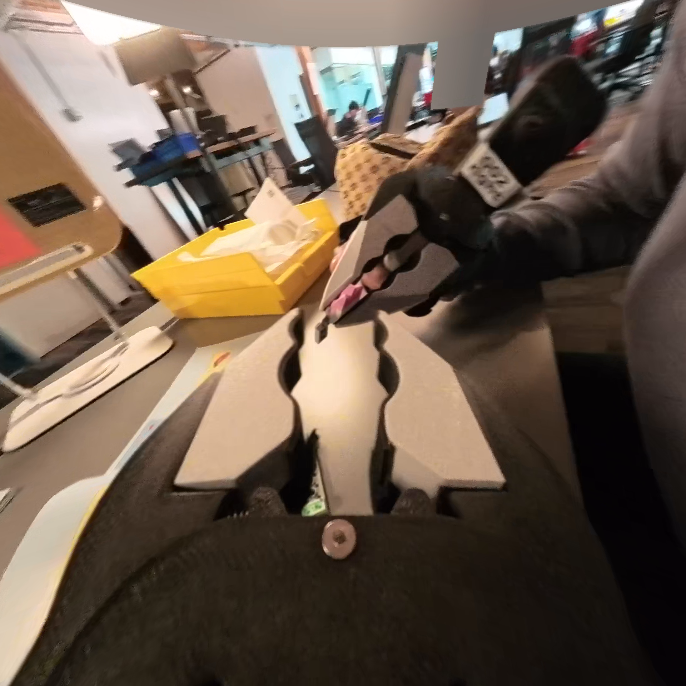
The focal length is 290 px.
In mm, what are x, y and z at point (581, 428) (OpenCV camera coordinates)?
(202, 72, 243)

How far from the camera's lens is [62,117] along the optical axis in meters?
3.630

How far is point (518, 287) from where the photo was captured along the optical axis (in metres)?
0.305

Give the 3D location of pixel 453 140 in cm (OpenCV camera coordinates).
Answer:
(17.2, -31.7, 45.0)

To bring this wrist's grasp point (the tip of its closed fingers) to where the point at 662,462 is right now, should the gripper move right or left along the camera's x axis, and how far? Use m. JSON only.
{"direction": "right", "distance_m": 0.164}

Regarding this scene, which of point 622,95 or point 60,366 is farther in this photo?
point 622,95

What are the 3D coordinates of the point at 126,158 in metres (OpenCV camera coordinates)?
(-1.552, -1.324, 2.065)

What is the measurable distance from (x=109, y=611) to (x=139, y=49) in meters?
1.083

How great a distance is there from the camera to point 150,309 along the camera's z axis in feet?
2.128

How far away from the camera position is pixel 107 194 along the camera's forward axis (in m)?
4.008

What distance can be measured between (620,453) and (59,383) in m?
0.700

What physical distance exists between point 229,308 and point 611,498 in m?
0.470

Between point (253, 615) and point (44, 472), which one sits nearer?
point (253, 615)

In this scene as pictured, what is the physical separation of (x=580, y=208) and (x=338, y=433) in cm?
32.2

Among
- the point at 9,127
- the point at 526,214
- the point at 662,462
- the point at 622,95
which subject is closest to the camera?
the point at 662,462

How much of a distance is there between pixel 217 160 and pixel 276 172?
3.186m

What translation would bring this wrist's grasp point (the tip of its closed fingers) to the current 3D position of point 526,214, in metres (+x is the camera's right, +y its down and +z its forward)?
(0.189, -0.117, 0.144)

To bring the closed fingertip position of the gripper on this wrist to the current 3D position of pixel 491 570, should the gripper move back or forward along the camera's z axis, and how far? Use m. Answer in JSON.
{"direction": "back", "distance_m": 0.106}

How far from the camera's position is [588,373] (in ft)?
1.018

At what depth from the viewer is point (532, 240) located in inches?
11.39

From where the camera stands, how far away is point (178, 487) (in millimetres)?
62

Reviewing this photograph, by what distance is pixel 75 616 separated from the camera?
4.5 cm

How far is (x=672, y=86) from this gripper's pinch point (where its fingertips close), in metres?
0.281

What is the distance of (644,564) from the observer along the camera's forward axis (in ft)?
0.509

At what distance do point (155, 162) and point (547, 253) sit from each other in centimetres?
261.2

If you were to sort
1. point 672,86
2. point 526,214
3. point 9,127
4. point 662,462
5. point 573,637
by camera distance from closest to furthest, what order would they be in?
point 573,637 < point 662,462 < point 672,86 < point 526,214 < point 9,127
